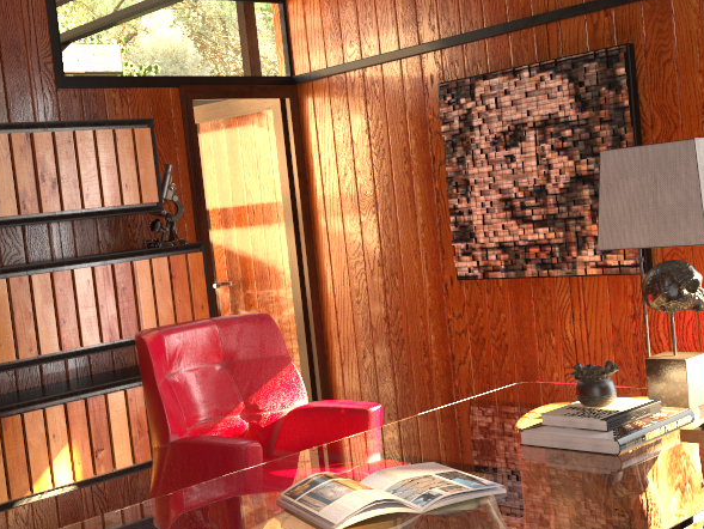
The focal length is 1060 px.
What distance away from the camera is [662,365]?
3030mm

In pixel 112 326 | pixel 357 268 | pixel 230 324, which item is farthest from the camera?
pixel 357 268

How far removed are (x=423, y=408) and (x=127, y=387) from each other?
4.91ft

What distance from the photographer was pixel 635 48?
4.13m

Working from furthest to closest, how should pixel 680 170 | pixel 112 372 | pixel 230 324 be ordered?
pixel 112 372 → pixel 230 324 → pixel 680 170

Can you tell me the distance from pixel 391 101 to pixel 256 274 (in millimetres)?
1250

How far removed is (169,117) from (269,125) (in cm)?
77

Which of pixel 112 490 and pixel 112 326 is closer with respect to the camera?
pixel 112 326

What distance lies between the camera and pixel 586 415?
2.72 m

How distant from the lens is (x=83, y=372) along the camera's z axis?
4.46 m

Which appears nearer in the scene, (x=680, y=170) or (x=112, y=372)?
(x=680, y=170)

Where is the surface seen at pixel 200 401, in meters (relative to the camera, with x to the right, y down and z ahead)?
(-0.52, 0.47, 3.56)

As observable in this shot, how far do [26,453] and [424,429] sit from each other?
1.70m

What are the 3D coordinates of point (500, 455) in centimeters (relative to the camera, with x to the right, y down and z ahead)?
(37, 48, 268)

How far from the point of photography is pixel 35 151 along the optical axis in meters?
3.98

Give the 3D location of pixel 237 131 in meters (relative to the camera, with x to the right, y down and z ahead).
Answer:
(-0.61, -0.71, 5.61)

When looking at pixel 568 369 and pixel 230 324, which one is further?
pixel 568 369

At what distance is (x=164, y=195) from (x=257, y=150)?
1095mm

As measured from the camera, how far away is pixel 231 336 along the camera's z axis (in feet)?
12.0

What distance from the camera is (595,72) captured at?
13.7 ft

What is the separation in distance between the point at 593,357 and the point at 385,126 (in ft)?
4.78

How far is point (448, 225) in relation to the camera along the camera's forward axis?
15.9 feet

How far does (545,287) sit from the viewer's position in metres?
4.53
